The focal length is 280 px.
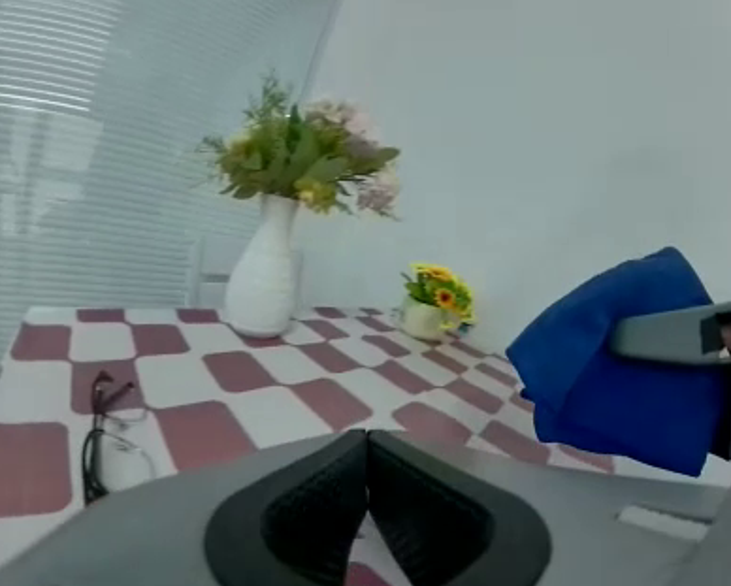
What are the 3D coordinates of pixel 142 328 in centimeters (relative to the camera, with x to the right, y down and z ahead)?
(-28.3, 4.5, 30.6)

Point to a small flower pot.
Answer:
(432,304)

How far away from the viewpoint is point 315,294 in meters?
0.996

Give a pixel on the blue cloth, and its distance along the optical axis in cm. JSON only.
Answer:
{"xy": [620, 364], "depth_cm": 15.0}

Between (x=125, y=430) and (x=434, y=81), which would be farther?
(x=434, y=81)

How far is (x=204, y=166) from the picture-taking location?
69.2cm

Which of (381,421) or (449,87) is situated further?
(449,87)

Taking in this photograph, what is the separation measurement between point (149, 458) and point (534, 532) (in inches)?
8.80

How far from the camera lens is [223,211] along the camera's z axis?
0.768 metres

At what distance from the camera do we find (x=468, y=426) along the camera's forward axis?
0.309 metres

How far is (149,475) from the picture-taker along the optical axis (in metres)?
0.140

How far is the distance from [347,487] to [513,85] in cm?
86.8

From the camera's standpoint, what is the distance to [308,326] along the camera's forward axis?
1.624ft

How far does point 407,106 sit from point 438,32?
10.97 inches

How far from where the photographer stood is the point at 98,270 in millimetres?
580

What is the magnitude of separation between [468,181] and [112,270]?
0.952 meters

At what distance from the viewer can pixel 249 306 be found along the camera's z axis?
373mm

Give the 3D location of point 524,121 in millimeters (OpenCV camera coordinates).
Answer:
(384, -416, 577)

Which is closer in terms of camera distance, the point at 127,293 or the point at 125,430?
the point at 125,430
